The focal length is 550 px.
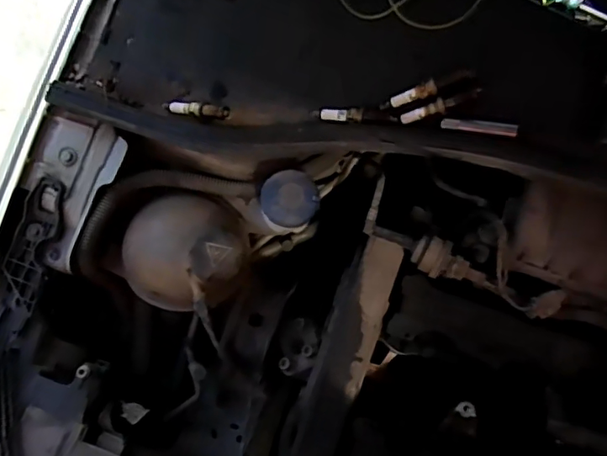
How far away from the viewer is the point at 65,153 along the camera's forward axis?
579 millimetres

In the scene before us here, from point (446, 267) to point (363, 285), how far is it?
8.3cm

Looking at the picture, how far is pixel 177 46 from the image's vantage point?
1.814 ft

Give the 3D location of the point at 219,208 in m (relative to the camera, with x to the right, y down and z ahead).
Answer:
(-0.094, -0.022, 0.608)

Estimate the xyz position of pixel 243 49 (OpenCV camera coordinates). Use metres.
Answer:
(-0.059, -0.175, 0.533)

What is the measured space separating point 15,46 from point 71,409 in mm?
1125

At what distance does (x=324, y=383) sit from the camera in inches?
21.23

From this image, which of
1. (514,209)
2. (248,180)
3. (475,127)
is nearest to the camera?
(475,127)

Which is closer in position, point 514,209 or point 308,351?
point 514,209

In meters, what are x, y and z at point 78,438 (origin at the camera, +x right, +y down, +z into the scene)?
(-0.232, 0.217, 0.563)

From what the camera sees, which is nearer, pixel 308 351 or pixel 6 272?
pixel 6 272

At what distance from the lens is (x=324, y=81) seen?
1.661 ft

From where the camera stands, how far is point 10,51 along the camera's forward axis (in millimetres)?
1357

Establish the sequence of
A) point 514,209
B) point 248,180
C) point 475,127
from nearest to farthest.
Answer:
point 475,127
point 514,209
point 248,180

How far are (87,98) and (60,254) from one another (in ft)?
0.557

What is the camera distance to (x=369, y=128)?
0.503 m

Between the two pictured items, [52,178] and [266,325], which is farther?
[266,325]

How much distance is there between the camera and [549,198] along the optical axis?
517 millimetres

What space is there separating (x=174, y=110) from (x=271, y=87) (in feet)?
0.326

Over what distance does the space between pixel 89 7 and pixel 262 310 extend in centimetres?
39.0

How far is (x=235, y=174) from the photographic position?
600mm

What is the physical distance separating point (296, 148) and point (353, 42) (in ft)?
0.359

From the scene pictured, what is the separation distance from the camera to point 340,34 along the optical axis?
49.7cm
